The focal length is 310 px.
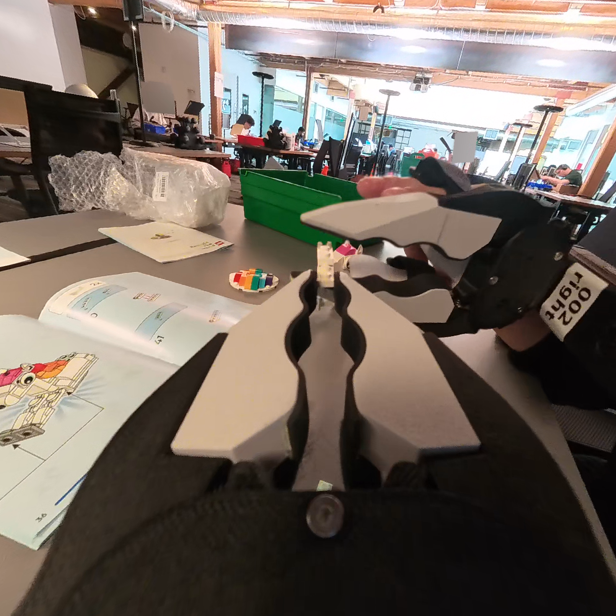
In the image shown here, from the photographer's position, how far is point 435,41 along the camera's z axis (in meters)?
4.729

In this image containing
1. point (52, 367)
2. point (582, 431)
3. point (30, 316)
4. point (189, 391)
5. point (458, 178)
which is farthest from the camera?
point (582, 431)

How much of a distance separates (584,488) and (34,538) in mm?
315

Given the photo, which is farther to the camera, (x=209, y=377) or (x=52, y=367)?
(x=52, y=367)

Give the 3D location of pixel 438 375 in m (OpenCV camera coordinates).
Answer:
(0.035, 0.018, 0.079)

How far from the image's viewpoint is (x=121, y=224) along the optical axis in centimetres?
56.2

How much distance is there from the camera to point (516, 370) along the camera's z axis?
0.311 meters

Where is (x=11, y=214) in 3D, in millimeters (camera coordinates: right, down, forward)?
(-2587, -829, 2910)

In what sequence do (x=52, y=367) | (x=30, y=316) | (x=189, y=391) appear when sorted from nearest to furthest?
1. (x=189, y=391)
2. (x=52, y=367)
3. (x=30, y=316)

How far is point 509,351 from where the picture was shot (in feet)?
1.117

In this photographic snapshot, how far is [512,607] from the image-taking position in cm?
4.0

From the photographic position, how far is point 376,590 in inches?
1.66

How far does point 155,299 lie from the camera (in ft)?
1.045

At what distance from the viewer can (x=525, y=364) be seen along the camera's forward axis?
32.3 cm

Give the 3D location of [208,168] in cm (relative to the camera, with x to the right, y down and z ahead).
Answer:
(-17.8, -25.4, 57.6)

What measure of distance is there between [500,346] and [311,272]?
32.1cm

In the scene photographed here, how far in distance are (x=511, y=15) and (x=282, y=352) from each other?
20.471 ft

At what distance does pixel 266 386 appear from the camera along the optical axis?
0.079 m

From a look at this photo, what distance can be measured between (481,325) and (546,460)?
15.1 cm

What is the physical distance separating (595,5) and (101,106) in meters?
5.931

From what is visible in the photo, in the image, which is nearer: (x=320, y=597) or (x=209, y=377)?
(x=320, y=597)

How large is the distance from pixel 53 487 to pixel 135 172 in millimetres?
584
